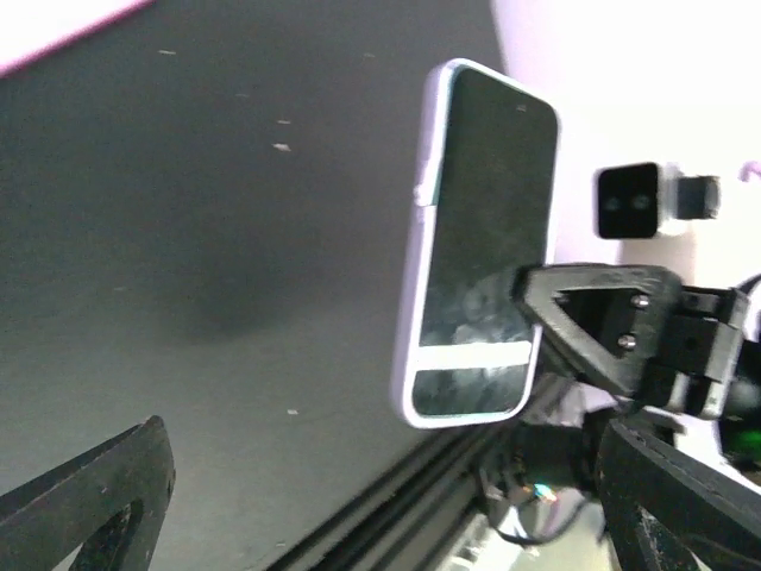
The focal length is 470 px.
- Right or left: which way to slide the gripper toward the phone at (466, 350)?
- Right.
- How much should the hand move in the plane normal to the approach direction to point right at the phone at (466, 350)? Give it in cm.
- Right by 3.4 cm / down by 3.8 cm.
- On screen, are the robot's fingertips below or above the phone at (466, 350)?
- Below.
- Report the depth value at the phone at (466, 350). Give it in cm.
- About 19.9 cm.
